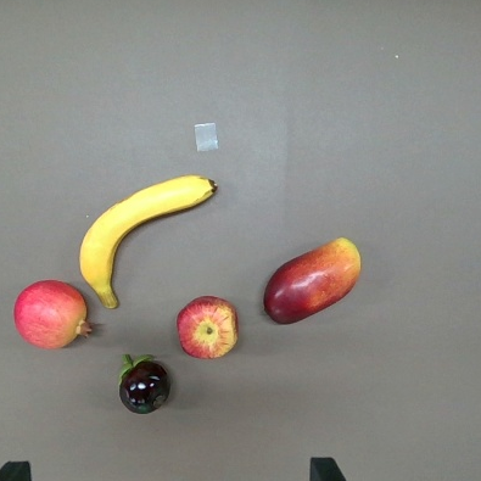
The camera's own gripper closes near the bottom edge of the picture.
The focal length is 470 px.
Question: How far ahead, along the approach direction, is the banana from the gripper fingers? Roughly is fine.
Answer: The banana: 14 inches.

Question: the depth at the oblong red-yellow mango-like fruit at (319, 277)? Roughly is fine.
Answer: The oblong red-yellow mango-like fruit at (319, 277) sits about 20 inches away.

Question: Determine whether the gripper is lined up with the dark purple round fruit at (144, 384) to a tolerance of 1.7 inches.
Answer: nope

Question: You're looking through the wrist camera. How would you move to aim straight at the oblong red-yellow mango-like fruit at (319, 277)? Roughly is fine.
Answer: Move 5 inches to the right and 2 inches up to align with the oblong red-yellow mango-like fruit at (319, 277).

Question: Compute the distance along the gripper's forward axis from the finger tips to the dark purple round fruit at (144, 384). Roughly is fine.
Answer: That'd be 14 inches.

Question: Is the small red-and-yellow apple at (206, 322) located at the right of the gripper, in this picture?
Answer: yep

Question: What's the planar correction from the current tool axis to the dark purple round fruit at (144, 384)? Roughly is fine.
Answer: The in-plane displacement from the gripper axis to the dark purple round fruit at (144, 384) amounts to 2 inches to the left and 3 inches down.

